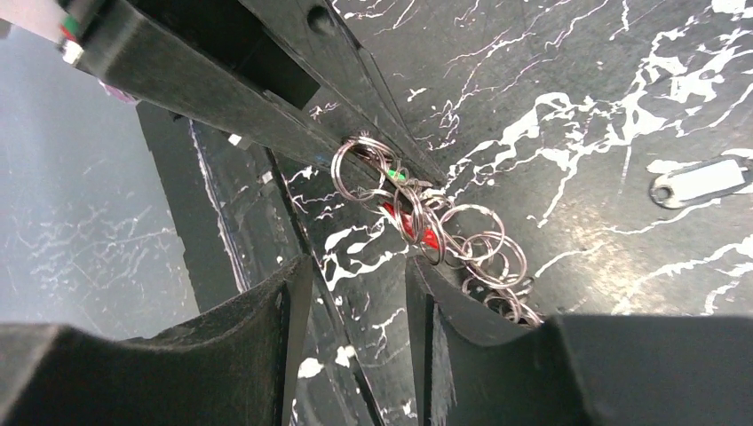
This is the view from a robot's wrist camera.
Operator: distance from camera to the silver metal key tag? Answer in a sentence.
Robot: The silver metal key tag sits about 8.4 inches away.
